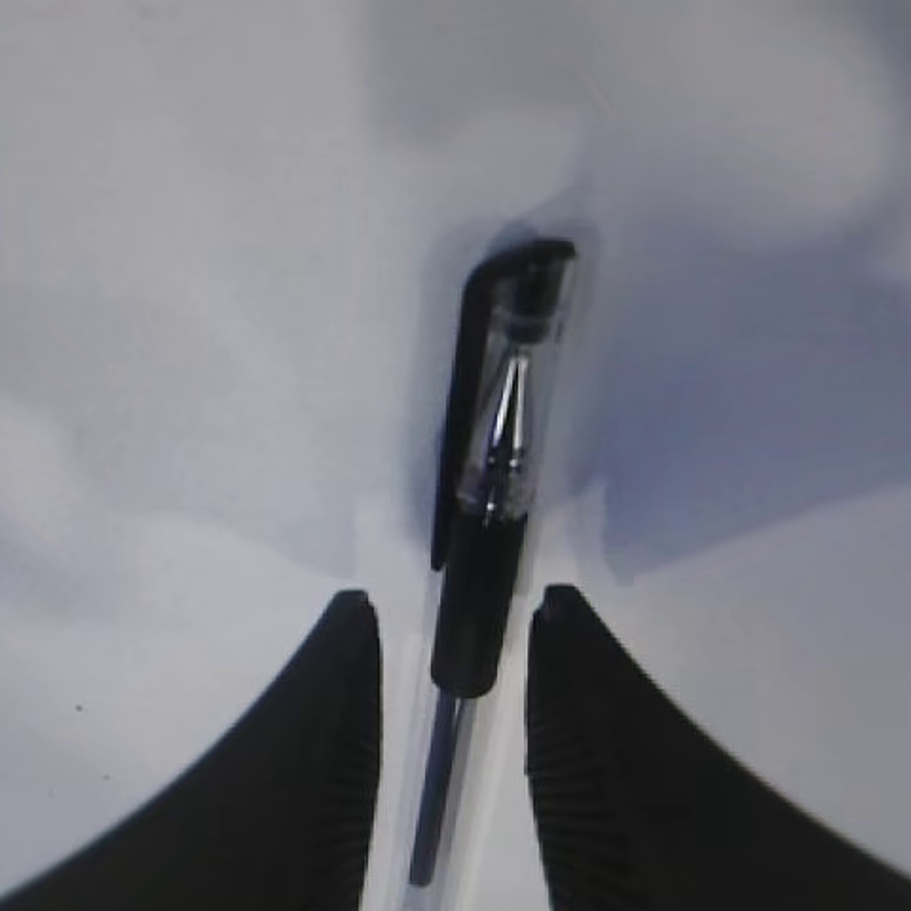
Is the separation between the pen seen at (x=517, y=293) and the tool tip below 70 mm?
Yes.

